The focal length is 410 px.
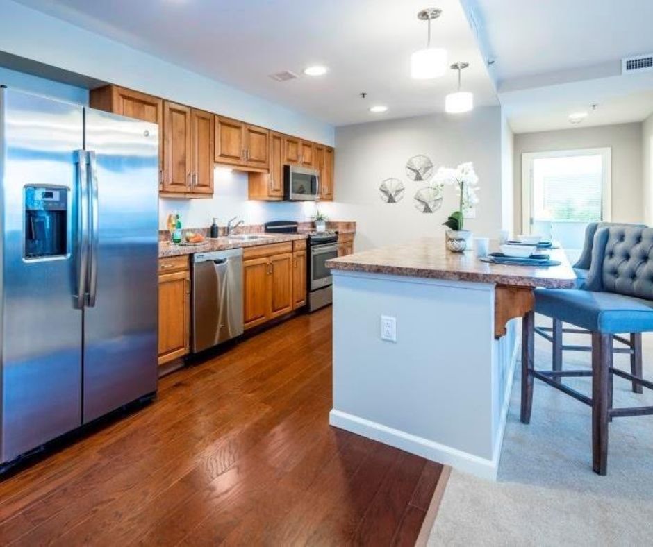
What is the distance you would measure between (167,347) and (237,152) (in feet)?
6.98

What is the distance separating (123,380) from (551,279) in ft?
7.51

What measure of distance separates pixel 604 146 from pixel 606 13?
12.3 ft

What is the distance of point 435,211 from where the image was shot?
17.6 feet

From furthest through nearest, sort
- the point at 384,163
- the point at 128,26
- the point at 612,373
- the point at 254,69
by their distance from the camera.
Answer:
the point at 384,163
the point at 254,69
the point at 128,26
the point at 612,373

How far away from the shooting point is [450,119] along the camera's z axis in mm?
5109

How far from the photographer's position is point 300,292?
4.75 m

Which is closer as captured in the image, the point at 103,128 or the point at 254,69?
the point at 103,128

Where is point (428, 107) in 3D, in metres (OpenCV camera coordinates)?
(1.22, -1.97, 4.92)

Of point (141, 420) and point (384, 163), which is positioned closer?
point (141, 420)

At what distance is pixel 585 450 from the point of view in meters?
2.04

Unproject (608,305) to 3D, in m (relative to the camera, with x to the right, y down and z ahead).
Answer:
(1.29, 0.15, 1.88)

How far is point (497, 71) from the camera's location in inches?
159

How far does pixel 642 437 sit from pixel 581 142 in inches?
210

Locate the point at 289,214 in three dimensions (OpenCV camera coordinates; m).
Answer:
(-0.50, -0.78, 5.51)

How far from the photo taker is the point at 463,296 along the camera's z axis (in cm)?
184

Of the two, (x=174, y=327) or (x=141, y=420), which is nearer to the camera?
(x=141, y=420)

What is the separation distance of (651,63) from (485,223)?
2.07m

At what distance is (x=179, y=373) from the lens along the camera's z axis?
3133 millimetres

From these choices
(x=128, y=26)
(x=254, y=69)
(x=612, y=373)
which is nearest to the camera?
(x=612, y=373)

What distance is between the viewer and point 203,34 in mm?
2912

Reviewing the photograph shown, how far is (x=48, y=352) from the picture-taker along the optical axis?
2016 mm

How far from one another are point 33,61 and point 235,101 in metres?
1.85
